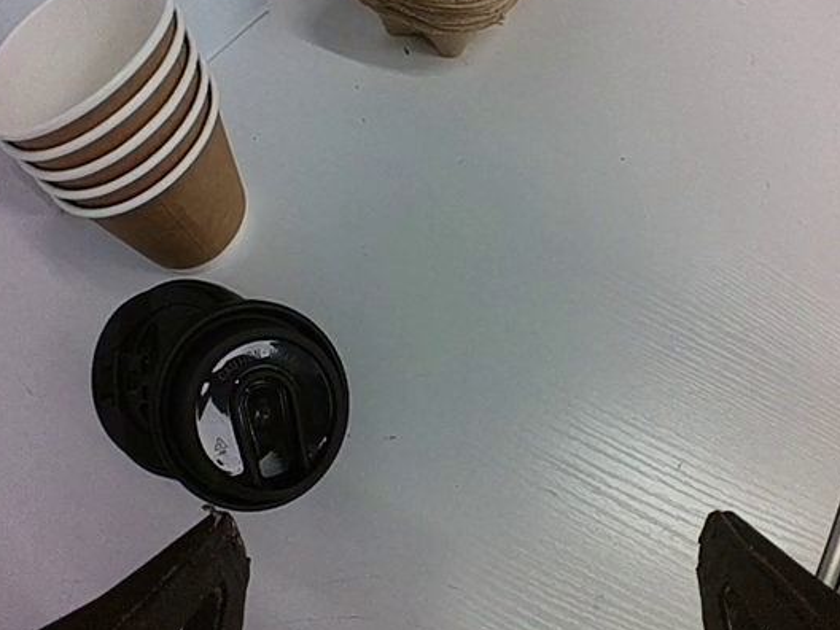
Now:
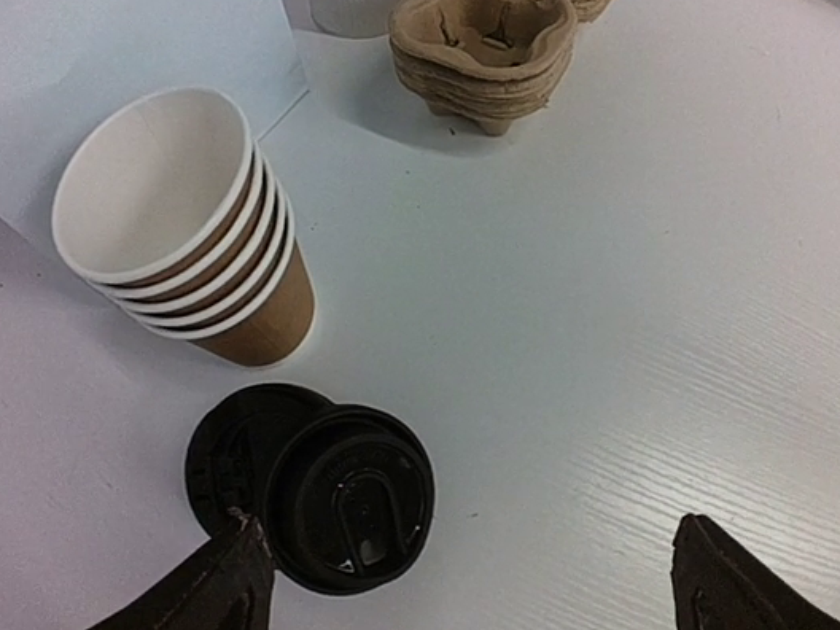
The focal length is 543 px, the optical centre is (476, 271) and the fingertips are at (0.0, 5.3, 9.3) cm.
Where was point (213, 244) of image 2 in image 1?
[120, 105]
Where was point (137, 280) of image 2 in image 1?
[40, 137]
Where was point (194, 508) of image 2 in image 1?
[98, 406]
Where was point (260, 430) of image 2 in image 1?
[168, 325]
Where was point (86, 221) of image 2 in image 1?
[10, 93]
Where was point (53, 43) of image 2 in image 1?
out of view
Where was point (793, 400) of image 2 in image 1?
[753, 343]
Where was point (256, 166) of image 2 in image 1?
[178, 31]
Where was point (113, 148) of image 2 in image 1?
[49, 27]
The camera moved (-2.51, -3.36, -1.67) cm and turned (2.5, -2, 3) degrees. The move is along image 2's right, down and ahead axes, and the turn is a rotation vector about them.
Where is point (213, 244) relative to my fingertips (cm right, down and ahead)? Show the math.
Match in image 1: (120, 105)
Lens distortion: too large to triangulate
Depth ≈ 17.0 cm
Right of the camera ≈ -8.9 cm
Down from the camera ≈ -0.9 cm
From the fingertips = (right, down, depth) − fingertips = (-8.9, -0.9, 17.0) − (0.0, 5.3, 9.3) = (-8.9, -6.2, 7.7) cm
Would closing now pinch that exact spot? no
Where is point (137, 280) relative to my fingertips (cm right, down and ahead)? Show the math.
Match in image 1: (40, 137)
Lens distortion: too large to triangulate
Depth ≈ 15.6 cm
Right of the camera ≈ -11.2 cm
Down from the camera ≈ 0.3 cm
From the fingertips = (right, down, depth) − fingertips = (-11.2, 0.3, 15.6) − (0.0, 5.3, 9.3) = (-11.2, -5.0, 6.3) cm
Would closing now pinch that exact spot? no
